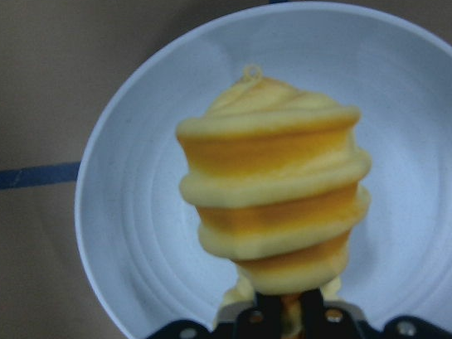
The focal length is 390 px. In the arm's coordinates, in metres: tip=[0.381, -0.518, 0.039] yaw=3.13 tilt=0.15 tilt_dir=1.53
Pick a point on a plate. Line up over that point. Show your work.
Plate: at (434, 245)
Spot straight below the gripper: (277, 235)
Gap right in the picture ≈ 0.081 m
Gap up in the picture ≈ -0.005 m
Picture right, in the arm's axes = (cos(yaw), sin(yaw)) = (cos(3.13), sin(3.13)) = (-1.000, 0.012)
Picture up, in the arm's axes = (-sin(yaw), cos(yaw)) = (-0.012, -1.000)
Move = gap right × picture right + gap up × picture up = 0.081 × (-1.000, 0.012) + (-0.005) × (-0.012, -1.000) = (-0.081, 0.006) m
Goal = tip + move = (0.381, -0.518) + (-0.081, 0.006) = (0.300, -0.512) m
Length of the move = √((-0.081)² + 0.006²) = 0.081 m
Lined up before the move (within 0.02 m)? 0.081 ≥ 0.02, so no
